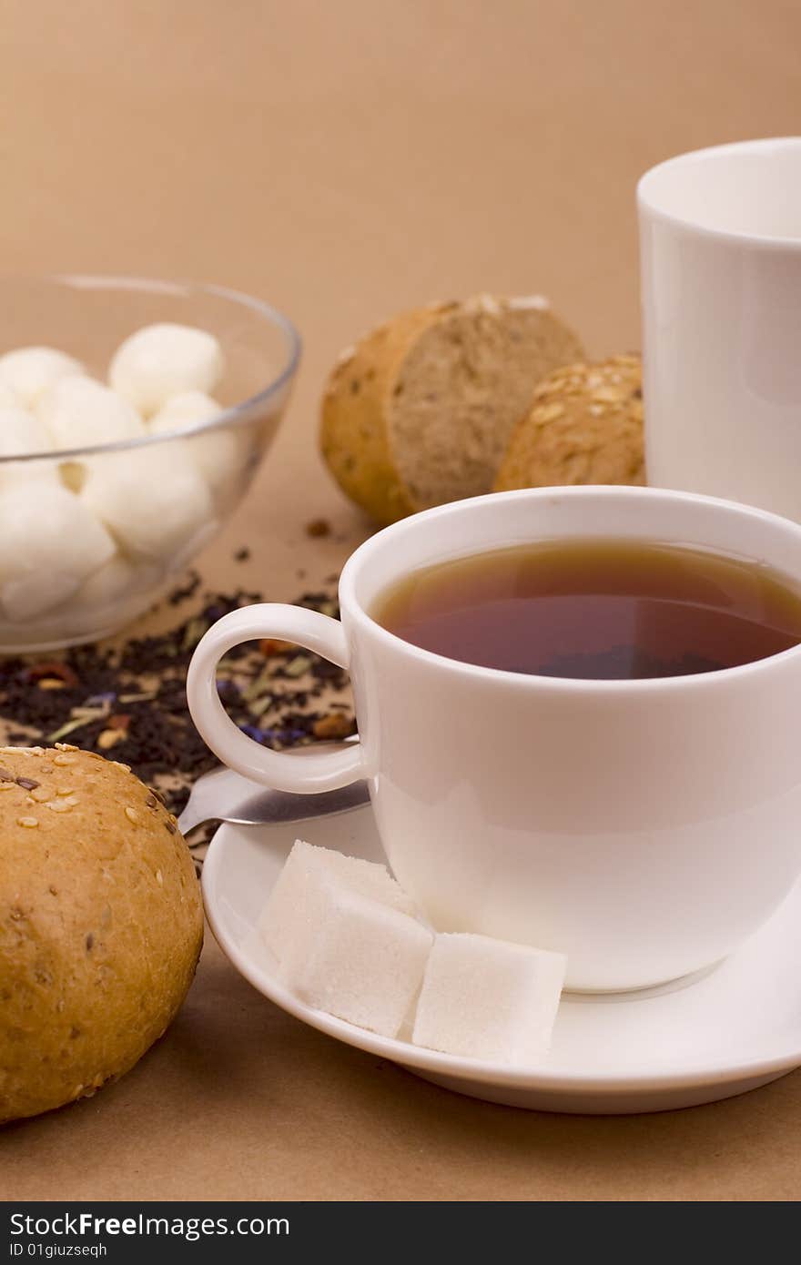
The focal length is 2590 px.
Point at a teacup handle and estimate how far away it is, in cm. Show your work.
Position in the image: (239, 742)
Edge pixels: (242, 607), (295, 790)
Size in the image = √((295 − 242)² + (790 − 607)²) = 191 px
Actual size ≈ 3.1 cm
Depth = focal length × actual size / size in the image = 2590 × 3.1 / 191 = 42.0 cm
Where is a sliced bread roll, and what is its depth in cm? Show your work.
Position in the image: (437, 401)
Edge pixels: (338, 482), (548, 308)
Size in the image = √((548 − 338)² + (482 − 308)²) = 273 px
Actual size ≈ 6.7 cm
Depth = focal length × actual size / size in the image = 2590 × 6.7 / 273 = 63.6 cm
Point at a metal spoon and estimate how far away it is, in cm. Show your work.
Position in the image: (262, 801)
Edge pixels: (187, 804), (369, 794)
Size in the image = √((369 − 187)² + (804 − 794)²) = 182 px
Actual size ≈ 3.2 cm
Depth = focal length × actual size / size in the image = 2590 × 3.2 / 182 = 45.5 cm
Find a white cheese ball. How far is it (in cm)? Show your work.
Position in the image: (148, 499)
Edge pixels: (89, 473), (205, 522)
Size in the image = √((205 − 89)² + (522 − 473)²) = 126 px
Actual size ≈ 2.8 cm
Depth = focal length × actual size / size in the image = 2590 × 2.8 / 126 = 57.6 cm
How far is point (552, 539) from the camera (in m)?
0.432
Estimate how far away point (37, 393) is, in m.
0.598
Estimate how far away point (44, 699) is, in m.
0.550
